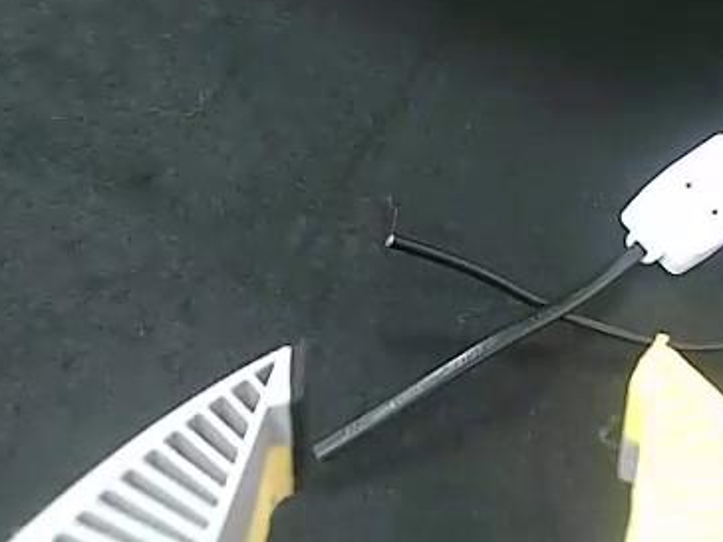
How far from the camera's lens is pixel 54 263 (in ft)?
0.81

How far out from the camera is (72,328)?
9.40 inches

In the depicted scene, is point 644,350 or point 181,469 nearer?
point 181,469

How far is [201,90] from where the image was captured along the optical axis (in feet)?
0.94

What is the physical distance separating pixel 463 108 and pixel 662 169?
0.07 m

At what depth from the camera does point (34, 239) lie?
24.8 cm

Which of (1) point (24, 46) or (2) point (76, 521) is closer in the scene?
(2) point (76, 521)

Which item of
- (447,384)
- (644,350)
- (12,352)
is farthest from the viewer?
(644,350)

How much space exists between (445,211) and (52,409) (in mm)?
130

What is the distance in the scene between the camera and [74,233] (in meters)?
0.25

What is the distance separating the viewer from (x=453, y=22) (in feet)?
1.07

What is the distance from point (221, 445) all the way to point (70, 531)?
0.02 m

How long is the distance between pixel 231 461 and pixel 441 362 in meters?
0.16

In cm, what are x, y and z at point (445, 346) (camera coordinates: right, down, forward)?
(2.4, 2.2, 26.2)

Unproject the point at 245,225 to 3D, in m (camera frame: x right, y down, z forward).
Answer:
(-0.034, -0.013, 0.265)

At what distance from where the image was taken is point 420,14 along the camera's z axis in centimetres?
32.3

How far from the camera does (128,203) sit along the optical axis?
26.0 cm

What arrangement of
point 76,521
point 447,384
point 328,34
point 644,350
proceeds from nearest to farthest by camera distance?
1. point 76,521
2. point 447,384
3. point 644,350
4. point 328,34

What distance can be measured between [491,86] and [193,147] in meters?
0.11

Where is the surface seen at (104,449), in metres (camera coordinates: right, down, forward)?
(-0.064, 0.044, 0.227)

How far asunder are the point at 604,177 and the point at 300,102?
0.349 ft

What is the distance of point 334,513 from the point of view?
0.764 ft

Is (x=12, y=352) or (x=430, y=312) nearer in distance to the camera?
(x=12, y=352)
